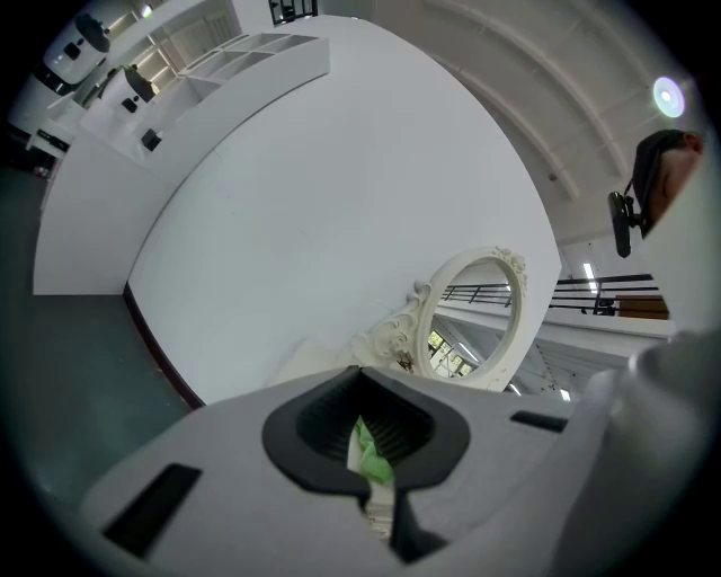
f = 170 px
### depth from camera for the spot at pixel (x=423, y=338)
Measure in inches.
22.8 inches

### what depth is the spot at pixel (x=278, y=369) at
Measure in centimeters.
56.2 centimeters

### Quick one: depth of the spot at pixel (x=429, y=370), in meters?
0.583 meters

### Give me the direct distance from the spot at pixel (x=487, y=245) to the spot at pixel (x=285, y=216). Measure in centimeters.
87.2 centimeters

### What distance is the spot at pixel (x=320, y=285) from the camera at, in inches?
23.4 inches

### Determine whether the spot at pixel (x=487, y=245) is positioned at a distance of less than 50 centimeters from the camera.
no

